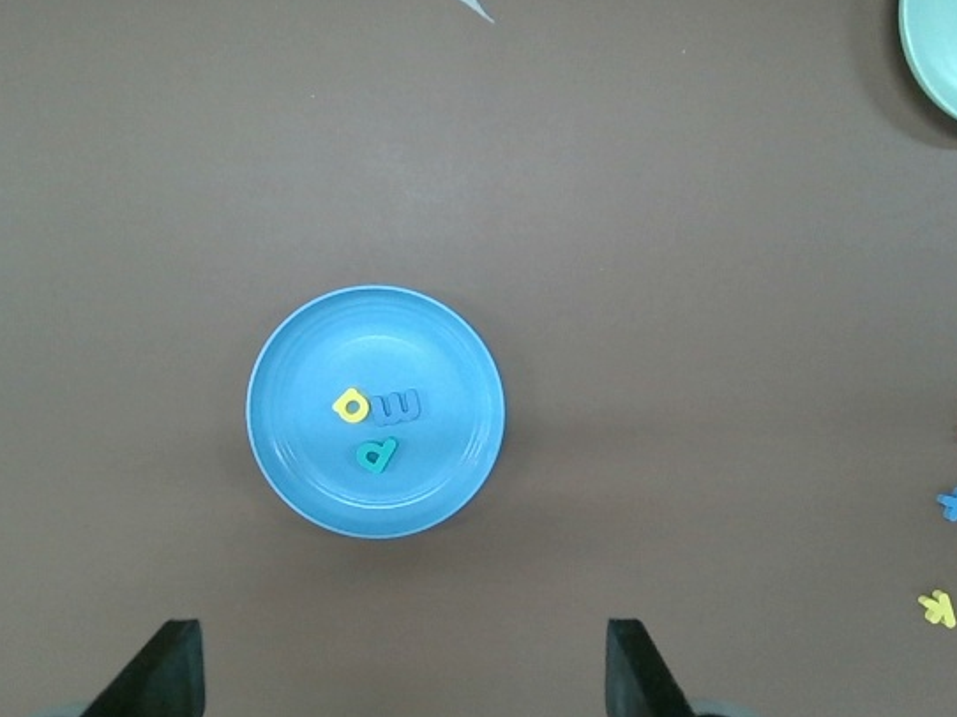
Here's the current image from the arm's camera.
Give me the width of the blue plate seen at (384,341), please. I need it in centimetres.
about 20 cm
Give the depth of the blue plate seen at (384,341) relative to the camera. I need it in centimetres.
about 54 cm
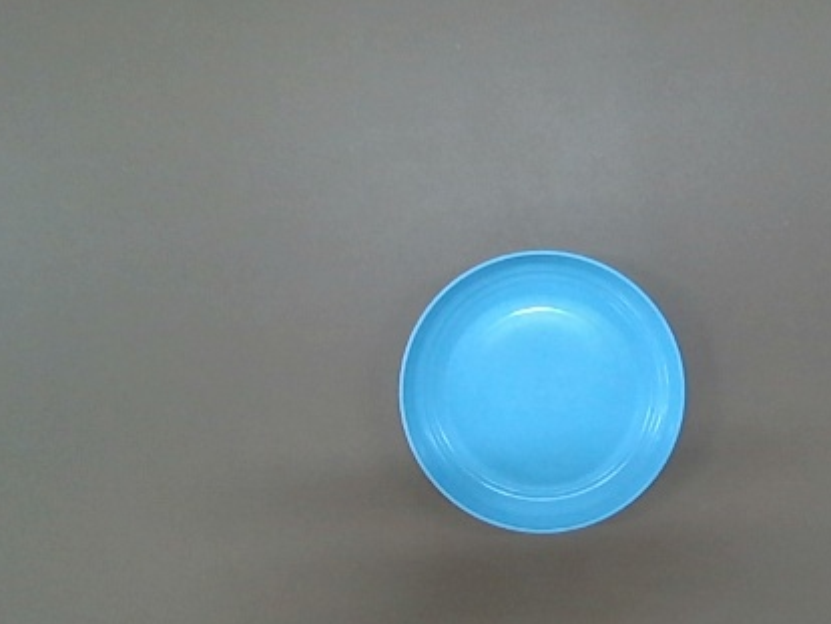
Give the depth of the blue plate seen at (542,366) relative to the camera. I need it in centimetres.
about 55 cm
